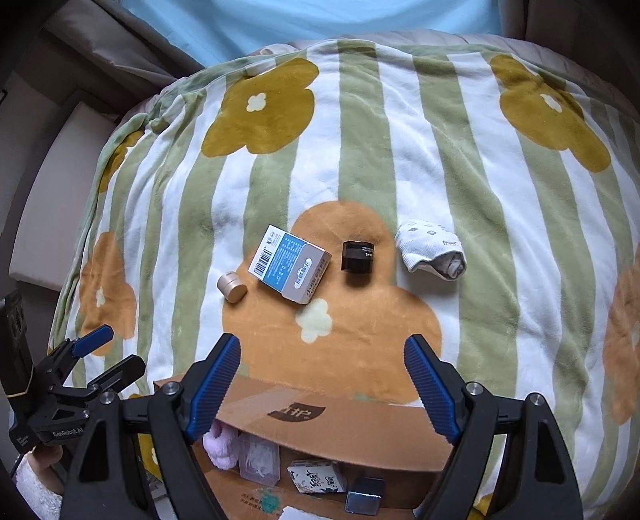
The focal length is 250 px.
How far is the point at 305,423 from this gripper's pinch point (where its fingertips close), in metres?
0.103

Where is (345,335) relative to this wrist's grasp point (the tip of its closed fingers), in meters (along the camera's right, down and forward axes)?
(0.029, 0.028, 0.125)

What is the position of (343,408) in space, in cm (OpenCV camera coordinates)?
(2.7, 13.0, 21.3)

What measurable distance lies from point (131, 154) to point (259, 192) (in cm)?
40.1

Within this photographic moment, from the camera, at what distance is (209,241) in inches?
13.54

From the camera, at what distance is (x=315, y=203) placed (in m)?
0.297

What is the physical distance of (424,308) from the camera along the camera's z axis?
23.4 cm

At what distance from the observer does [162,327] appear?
352 millimetres

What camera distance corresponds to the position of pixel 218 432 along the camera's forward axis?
23.0 centimetres

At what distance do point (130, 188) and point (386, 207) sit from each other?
507mm

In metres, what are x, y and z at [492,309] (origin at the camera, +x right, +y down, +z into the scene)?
(0.184, 0.037, 0.208)

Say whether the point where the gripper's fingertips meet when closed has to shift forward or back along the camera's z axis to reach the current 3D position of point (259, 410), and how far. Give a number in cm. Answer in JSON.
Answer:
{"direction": "forward", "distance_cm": 6.8}

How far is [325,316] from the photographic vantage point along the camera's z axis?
0.872ft

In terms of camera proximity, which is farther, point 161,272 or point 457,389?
point 161,272

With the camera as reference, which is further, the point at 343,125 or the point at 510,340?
the point at 343,125

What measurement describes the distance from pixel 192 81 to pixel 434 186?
589 mm

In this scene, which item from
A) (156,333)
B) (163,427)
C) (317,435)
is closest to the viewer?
(163,427)

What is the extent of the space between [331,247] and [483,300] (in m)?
0.181

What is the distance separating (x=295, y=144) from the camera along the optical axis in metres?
0.323

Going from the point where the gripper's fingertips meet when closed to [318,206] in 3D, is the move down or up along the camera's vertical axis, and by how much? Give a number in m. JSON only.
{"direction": "up", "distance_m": 0.120}

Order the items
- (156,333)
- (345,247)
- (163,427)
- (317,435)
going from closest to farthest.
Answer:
(163,427) → (317,435) → (345,247) → (156,333)

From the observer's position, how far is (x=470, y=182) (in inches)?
9.51

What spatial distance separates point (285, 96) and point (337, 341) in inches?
15.47

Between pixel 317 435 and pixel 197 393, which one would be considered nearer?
pixel 197 393

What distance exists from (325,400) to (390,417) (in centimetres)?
7.0

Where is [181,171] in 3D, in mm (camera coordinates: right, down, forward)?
(-246, -187, 377)

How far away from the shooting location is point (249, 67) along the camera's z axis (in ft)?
1.208
